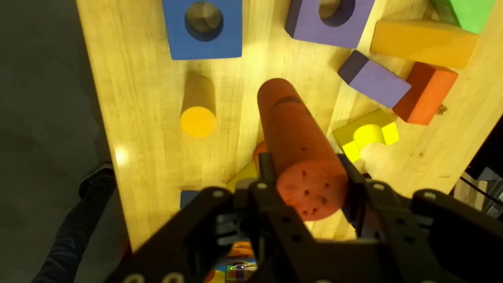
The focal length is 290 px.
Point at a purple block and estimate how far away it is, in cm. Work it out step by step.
Position in the image: (336, 30)
Endpoints: (286, 24), (365, 24)
Size in the image = 365 - 286 = 79 px
Actual size: about 8.3 cm
Depth = focal length * actual size / size in the image = 290 * 8.3 / 79 = 30.5 cm
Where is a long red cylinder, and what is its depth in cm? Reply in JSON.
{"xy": [311, 186], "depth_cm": 13.6}
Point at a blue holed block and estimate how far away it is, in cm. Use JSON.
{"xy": [194, 45], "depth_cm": 29.3}
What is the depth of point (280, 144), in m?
0.153
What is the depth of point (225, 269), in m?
0.510
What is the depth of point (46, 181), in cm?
148.3
